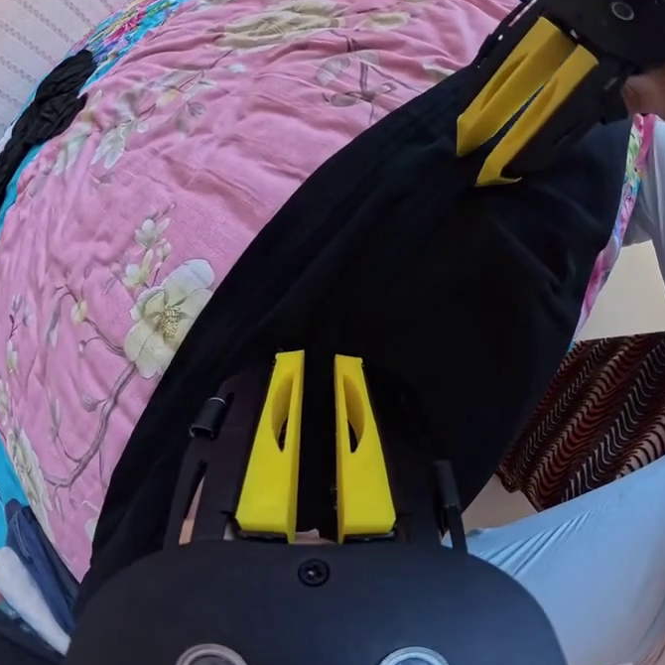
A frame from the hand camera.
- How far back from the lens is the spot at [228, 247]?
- 19.4 cm.
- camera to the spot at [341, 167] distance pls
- 18.9 cm.
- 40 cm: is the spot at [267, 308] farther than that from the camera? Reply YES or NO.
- NO.
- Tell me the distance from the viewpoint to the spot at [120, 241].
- 21.4 cm.
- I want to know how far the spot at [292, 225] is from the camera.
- 18.8 cm.
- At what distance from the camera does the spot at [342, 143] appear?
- 19.8 cm.
